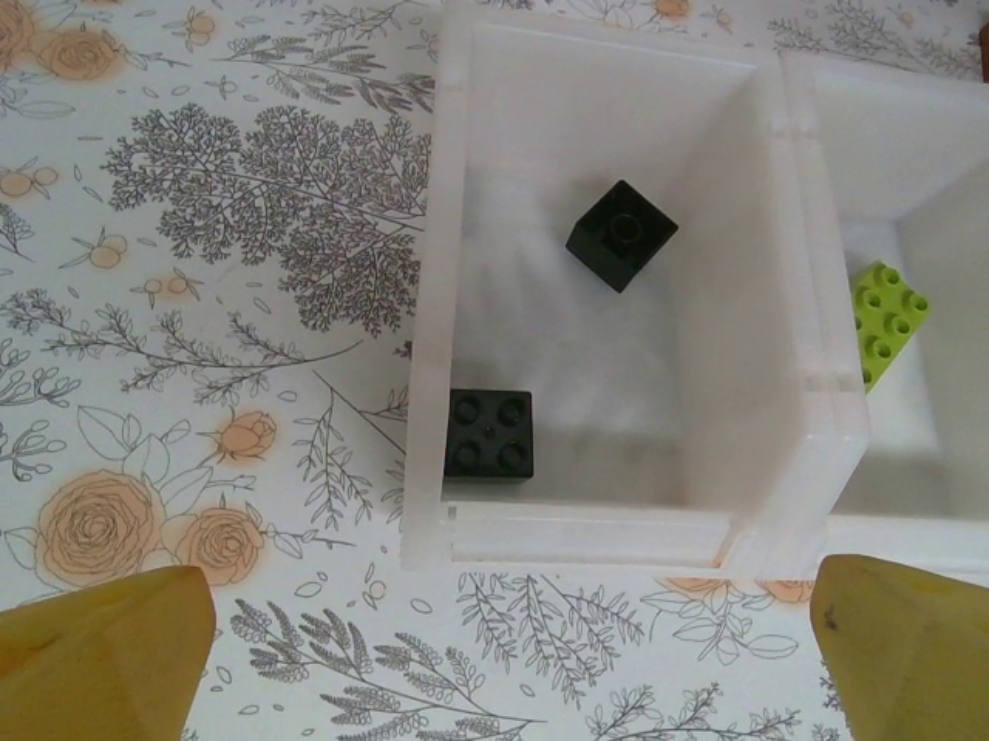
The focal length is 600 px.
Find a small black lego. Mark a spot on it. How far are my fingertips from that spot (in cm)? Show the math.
Where the fingertips would meet: at (511, 591), depth ≈ 9.4 cm
Small black lego: at (615, 238), depth ≈ 24.4 cm
Forward = object depth − fingertip depth = 24.4 − 9.4 = 15.0 cm
Right of the fingertips ≈ 4.5 cm
Down from the fingertips ≈ -8.8 cm
Straight-line distance = √(forward² + right² + down²) = √(15.0² + 4.5² + (-8.8)²) = 18.0 cm
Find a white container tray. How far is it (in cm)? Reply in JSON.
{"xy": [702, 428], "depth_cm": 23.1}
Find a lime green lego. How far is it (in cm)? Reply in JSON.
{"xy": [890, 309], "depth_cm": 25.6}
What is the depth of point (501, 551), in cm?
18.8
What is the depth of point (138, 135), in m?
0.25
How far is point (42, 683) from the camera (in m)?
0.06
